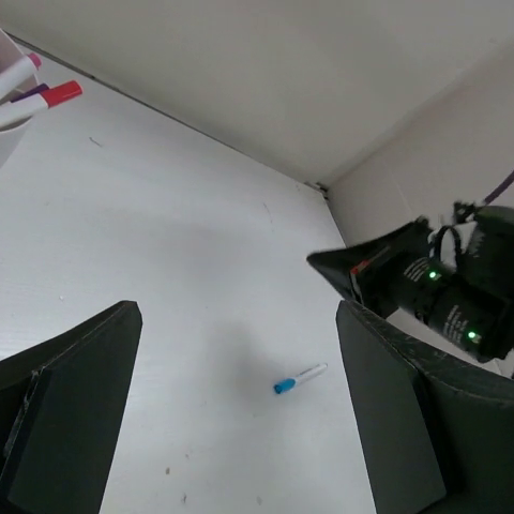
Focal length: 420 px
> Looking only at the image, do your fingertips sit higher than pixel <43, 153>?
No
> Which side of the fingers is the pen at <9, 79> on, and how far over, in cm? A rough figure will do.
Left by 17 centimetres
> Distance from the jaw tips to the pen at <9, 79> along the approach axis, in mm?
214 millimetres
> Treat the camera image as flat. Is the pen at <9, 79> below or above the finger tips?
Above
